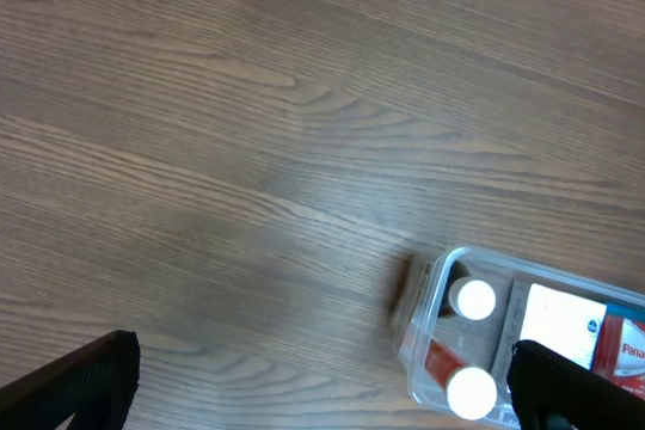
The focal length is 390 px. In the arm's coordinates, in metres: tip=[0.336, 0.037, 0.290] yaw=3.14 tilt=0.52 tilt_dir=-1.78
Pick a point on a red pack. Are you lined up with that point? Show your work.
Red pack: pixel (644, 352)
Where the gripper would land: (287, 264)
Gap right in the picture ~ 0.328 m
Gap up in the picture ~ -0.077 m
Picture right, in the arm's axes = (cos(yaw), sin(yaw)) = (cos(3.14), sin(3.14)) = (-1.000, 0.002)
Picture up, in the arm's axes = (-sin(yaw), cos(yaw)) = (-0.002, -1.000)
Move = gap right * picture right + gap up * picture up = 0.328 * (-1.000, 0.002) + (-0.077) * (-0.002, -1.000) = (-0.328, 0.078) m
Target = tip + move = (0.336, 0.037) + (-0.328, 0.078) = (0.008, 0.115) m
Length of the move = sqrt((-0.328)**2 + 0.078**2) = 0.337 m
Lined up (within 0.02 m)? 0.337 >= 0.02, so no
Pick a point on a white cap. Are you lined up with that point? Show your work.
White cap: pixel (471, 386)
Where the gripper would land: (287, 264)
Gap right in the picture ~ 0.121 m
Gap up in the picture ~ -0.073 m
Picture right, in the arm's axes = (cos(yaw), sin(yaw)) = (cos(3.14), sin(3.14)) = (-1.000, 0.002)
Picture up, in the arm's axes = (-sin(yaw), cos(yaw)) = (-0.002, -1.000)
Move = gap right * picture right + gap up * picture up = 0.121 * (-1.000, 0.002) + (-0.073) * (-0.002, -1.000) = (-0.121, 0.073) m
Target = tip + move = (0.336, 0.037) + (-0.121, 0.073) = (0.215, 0.110) m
Length of the move = sqrt((-0.121)**2 + 0.073**2) = 0.141 m
Lined up (within 0.02 m)? 0.141 >= 0.02, so no
